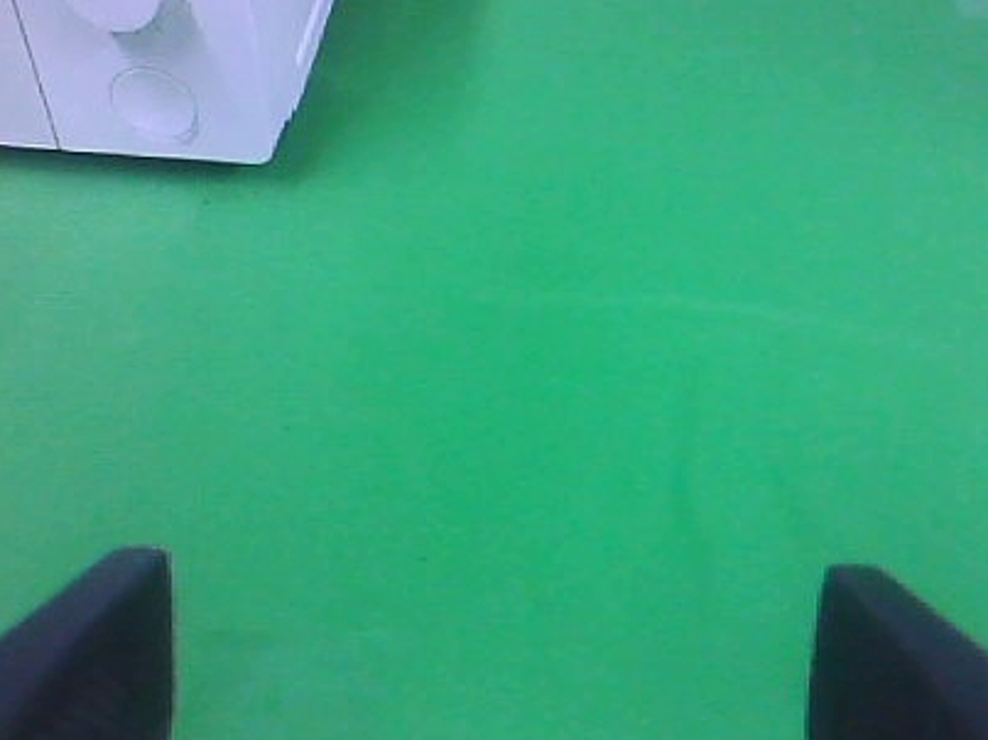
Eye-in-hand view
Question: Do I correct left or right to get aligned with the green cloth at (699, 268)?
Answer: Right, I think.

Question: What distance is the green cloth at (699, 268) from the camera at? Measure in centimetres.
Answer: It's 51.5 centimetres away.

